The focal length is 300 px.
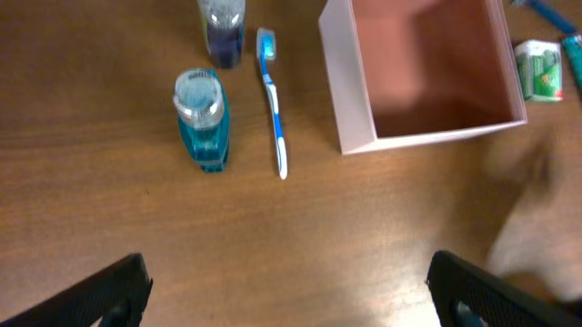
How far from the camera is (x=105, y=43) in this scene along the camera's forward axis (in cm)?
34.8

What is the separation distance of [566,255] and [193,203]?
1.768 feet

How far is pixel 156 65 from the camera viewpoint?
356mm

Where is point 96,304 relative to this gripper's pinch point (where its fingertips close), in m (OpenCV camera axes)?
(-0.046, 0.000, -0.024)

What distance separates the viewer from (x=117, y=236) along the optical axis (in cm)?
32.6

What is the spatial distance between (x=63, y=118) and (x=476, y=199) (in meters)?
0.540

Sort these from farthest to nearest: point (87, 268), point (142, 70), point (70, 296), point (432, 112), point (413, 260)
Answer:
point (432, 112), point (413, 260), point (142, 70), point (87, 268), point (70, 296)

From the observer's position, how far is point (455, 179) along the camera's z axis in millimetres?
416

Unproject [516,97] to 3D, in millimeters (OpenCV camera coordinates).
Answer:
(262, -77, 340)

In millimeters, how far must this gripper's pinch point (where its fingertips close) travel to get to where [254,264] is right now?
273

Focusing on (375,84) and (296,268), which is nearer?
(296,268)

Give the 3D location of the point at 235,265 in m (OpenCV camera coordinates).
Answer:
(-0.066, 0.120, 0.347)

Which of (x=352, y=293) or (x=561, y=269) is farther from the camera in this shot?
(x=561, y=269)

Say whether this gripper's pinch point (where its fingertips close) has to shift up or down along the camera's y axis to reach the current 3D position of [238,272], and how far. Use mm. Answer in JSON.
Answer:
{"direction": "down", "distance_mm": 95}

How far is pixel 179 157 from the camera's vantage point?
0.349 m

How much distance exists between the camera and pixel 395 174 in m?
0.399

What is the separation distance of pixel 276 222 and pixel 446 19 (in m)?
0.376

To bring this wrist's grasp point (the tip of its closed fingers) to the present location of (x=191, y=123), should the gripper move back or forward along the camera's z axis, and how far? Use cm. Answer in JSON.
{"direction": "forward", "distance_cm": 10.3}

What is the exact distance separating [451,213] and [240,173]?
11.58 inches

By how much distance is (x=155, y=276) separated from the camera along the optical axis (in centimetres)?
32.9

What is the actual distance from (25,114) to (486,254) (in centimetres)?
60.4

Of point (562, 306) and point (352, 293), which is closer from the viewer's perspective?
point (352, 293)

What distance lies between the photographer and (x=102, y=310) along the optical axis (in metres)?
0.073

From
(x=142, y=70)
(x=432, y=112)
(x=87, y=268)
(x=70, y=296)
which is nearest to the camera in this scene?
(x=70, y=296)

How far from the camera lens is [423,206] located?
40.1 cm

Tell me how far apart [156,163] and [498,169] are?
18.53 inches

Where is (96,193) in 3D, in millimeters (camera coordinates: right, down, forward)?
(-219, 34, 328)
